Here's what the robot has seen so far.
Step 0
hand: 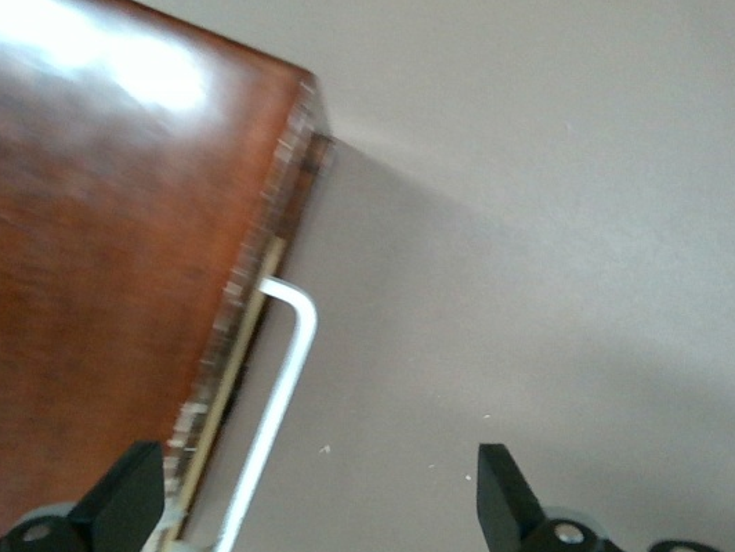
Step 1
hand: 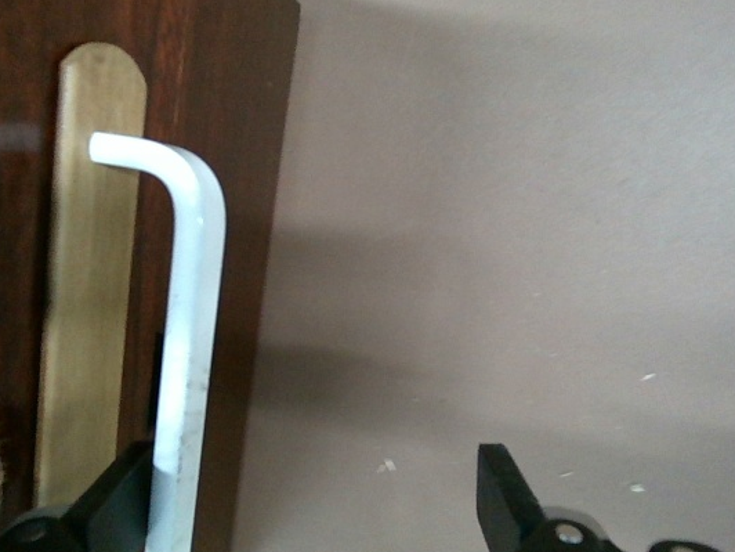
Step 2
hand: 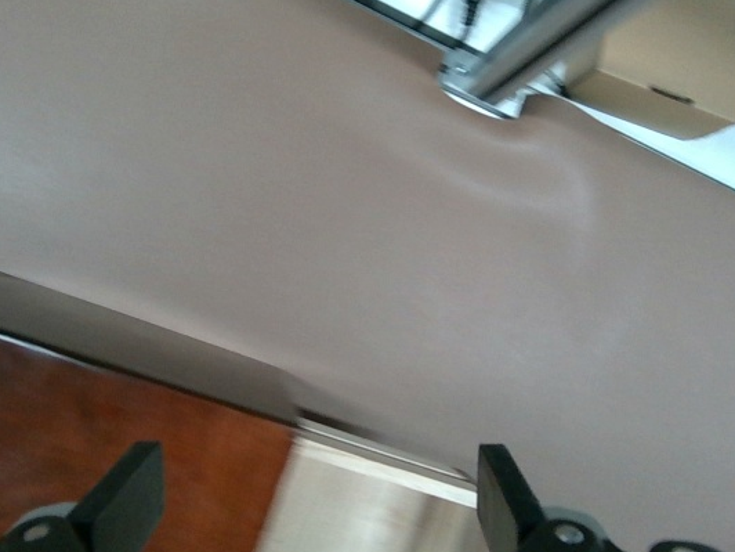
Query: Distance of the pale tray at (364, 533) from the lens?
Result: Maybe 50.1 cm.
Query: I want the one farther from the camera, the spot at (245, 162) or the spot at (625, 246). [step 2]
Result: The spot at (625, 246) is more distant.
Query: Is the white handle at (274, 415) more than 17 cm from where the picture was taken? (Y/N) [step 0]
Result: Y
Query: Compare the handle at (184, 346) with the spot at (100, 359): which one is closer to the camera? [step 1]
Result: Closer: the handle at (184, 346)
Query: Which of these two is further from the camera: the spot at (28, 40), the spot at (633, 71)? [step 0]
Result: The spot at (633, 71) is further away.
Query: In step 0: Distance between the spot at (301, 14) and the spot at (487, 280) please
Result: They're about 24.7 cm apart.
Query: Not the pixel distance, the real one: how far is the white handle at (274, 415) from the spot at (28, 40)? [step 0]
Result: ~20.3 cm
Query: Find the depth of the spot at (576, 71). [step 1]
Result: The depth is 24.3 cm.
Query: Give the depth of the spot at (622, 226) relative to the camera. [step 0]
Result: That's 42.4 cm.
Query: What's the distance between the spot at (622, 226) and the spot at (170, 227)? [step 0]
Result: Roughly 35.3 cm in a straight line.
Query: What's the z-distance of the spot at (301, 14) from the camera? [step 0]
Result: 39.5 cm or so.
